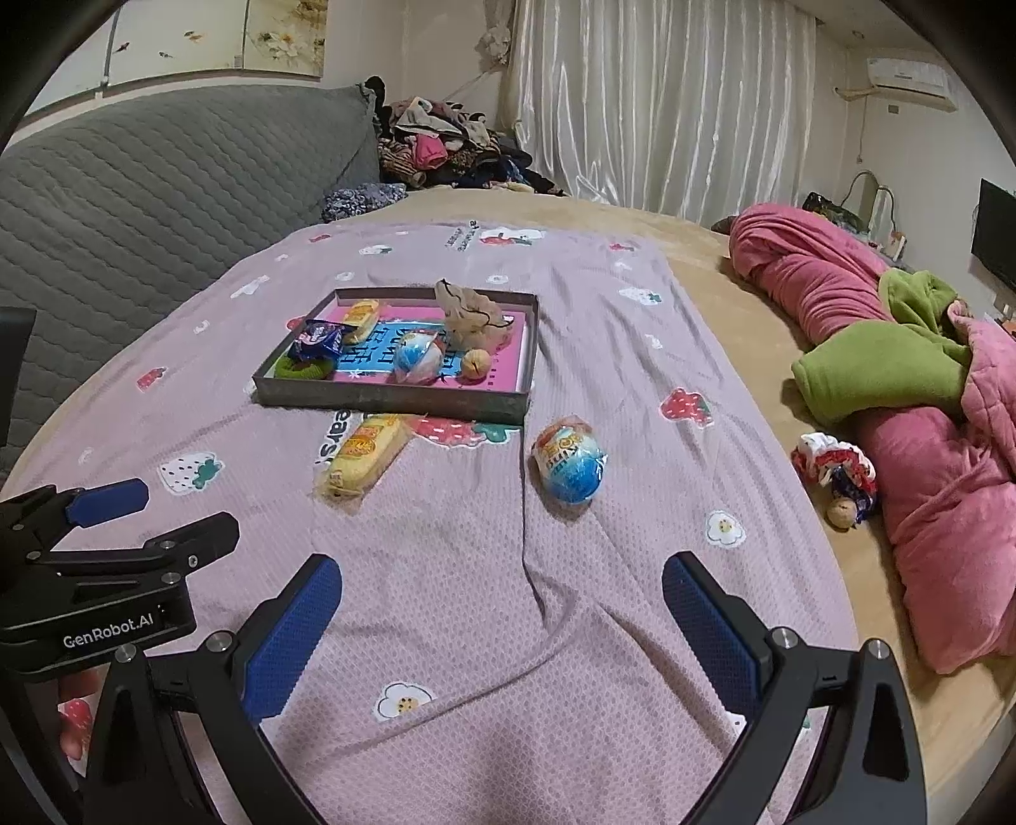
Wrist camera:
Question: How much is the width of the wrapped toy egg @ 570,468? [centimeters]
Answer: About 5.0 cm.

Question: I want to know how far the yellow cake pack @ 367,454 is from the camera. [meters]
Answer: About 0.284 m.

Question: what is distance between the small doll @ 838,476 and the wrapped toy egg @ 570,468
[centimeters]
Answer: About 31.7 cm.

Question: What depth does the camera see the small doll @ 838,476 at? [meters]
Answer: About 0.305 m.

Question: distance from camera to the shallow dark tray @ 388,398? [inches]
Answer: About 14.3 in.

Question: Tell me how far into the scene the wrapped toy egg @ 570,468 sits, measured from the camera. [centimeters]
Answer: About 26.6 cm.

